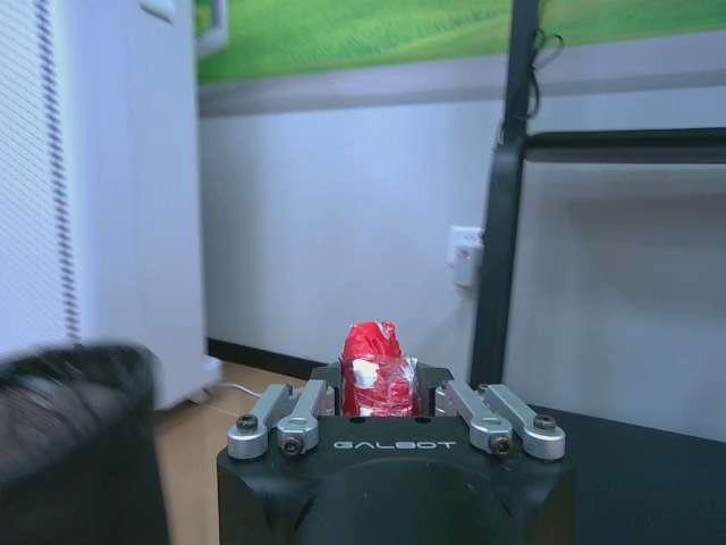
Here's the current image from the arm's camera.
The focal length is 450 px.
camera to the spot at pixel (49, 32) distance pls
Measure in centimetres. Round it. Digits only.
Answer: 65
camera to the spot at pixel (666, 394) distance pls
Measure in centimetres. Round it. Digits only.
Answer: 84
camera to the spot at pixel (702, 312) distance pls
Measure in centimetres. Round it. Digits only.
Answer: 79
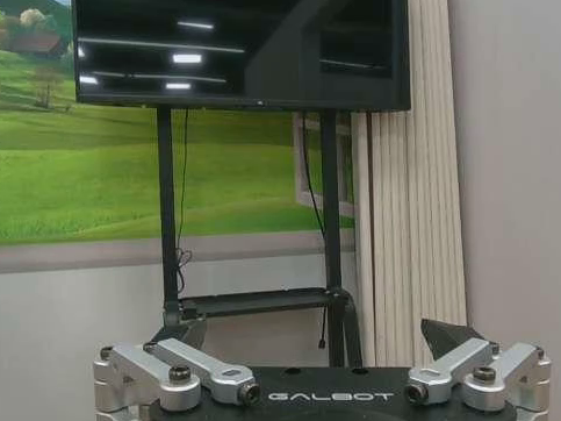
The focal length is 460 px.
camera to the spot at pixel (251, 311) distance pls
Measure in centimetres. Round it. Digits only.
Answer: 124
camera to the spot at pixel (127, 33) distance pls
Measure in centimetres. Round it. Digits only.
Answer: 122
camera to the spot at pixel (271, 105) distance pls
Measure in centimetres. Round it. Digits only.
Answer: 129
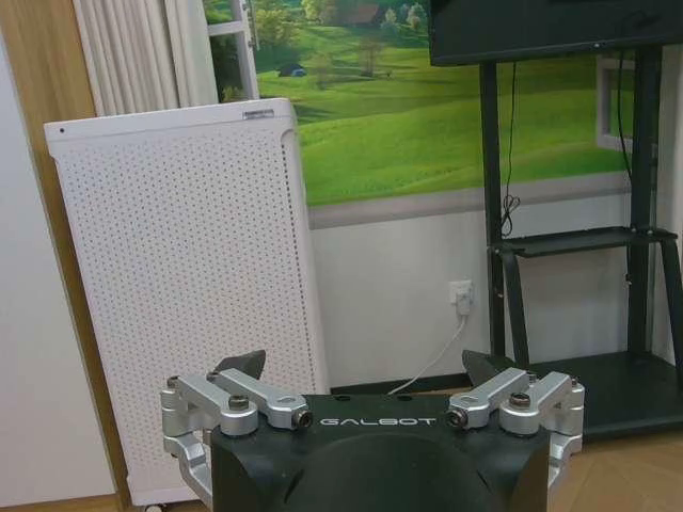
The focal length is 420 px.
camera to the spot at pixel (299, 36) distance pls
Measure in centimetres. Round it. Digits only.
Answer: 141
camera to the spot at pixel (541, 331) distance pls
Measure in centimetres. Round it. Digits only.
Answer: 164
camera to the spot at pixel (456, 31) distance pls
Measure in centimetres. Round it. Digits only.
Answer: 117
